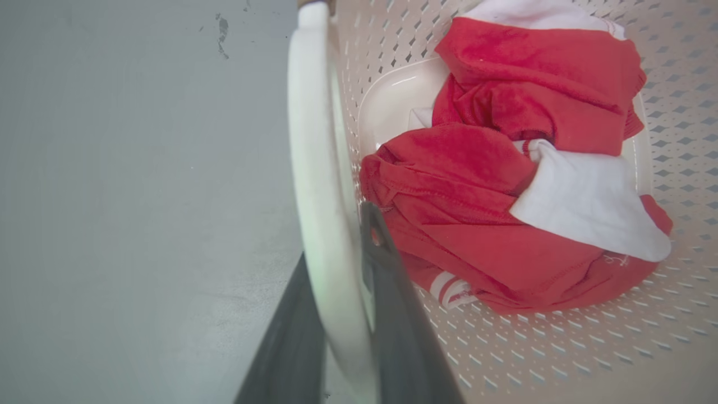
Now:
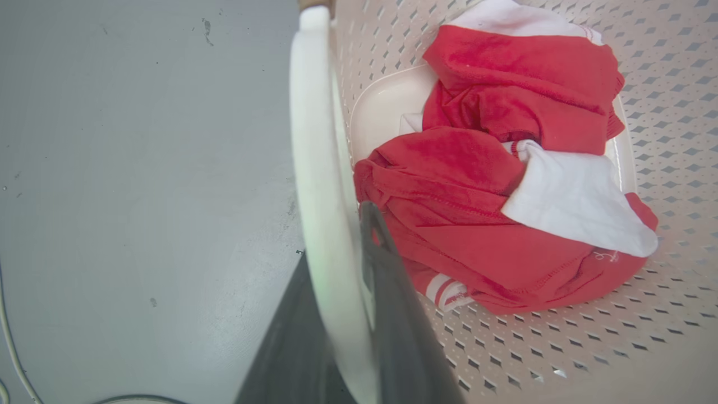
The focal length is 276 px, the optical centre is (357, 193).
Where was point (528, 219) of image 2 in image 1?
moved
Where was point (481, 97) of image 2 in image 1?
moved
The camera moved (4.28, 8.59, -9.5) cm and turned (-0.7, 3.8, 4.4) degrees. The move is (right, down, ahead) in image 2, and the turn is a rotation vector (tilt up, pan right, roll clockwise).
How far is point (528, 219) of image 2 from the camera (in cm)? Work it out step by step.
Match in image 1: it moved, so can't triangulate
Depth by eye ~ 20.5 cm
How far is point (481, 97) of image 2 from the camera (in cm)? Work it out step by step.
Match in image 1: it moved, so can't triangulate
Depth by eye ~ 22.3 cm
